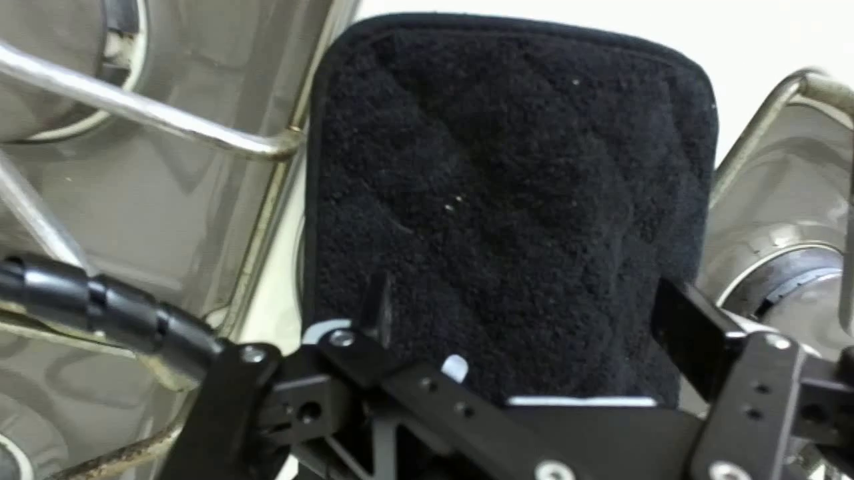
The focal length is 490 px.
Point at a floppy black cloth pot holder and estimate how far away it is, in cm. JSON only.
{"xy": [514, 134], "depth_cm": 15.7}
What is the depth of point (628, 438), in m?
0.09
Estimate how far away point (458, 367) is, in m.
0.17
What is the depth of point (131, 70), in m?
0.17
